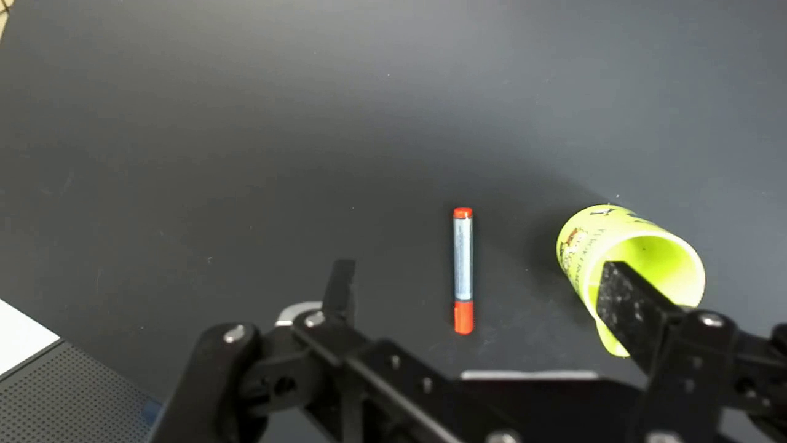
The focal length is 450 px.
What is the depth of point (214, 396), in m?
0.09
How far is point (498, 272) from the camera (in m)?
0.45
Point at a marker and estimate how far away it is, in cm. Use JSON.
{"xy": [463, 213], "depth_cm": 42.2}
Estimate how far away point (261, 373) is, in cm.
10.8
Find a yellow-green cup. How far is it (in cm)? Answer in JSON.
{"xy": [607, 234], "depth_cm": 35.2}
